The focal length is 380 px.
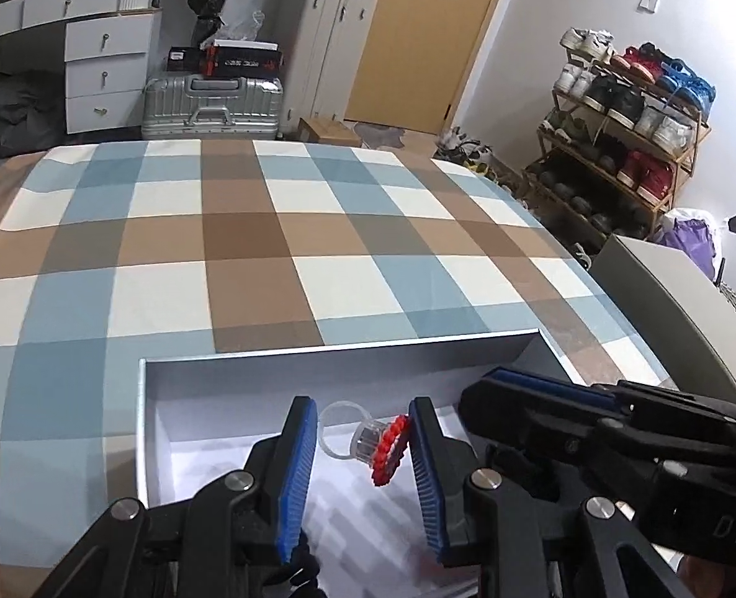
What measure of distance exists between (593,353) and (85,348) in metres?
0.383

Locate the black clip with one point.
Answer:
(293,593)

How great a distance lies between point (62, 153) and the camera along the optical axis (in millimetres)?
305

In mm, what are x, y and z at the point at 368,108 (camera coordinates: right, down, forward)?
(9, -1109, 2026)

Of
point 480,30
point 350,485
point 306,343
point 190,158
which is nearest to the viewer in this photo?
point 350,485

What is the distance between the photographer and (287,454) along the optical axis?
0.086 meters

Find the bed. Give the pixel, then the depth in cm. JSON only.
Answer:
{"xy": [250, 239], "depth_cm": 27.9}

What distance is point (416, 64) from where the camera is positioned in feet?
6.252

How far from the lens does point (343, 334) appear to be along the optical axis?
235 millimetres

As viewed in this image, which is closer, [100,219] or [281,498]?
[281,498]

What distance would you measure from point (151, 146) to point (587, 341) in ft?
1.628

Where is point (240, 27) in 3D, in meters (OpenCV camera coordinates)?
(-0.501, -1.093, 1.183)

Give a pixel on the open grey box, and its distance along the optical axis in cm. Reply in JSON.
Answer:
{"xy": [337, 352], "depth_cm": 14.0}

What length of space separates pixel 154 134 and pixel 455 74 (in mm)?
1790

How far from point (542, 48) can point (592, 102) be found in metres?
0.780

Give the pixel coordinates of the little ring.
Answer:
(366, 441)

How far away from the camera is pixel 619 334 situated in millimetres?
339

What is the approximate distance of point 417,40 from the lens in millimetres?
1791

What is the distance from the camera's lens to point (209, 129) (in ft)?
3.627

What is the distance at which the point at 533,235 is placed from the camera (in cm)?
44.2

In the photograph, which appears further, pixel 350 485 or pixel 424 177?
pixel 424 177
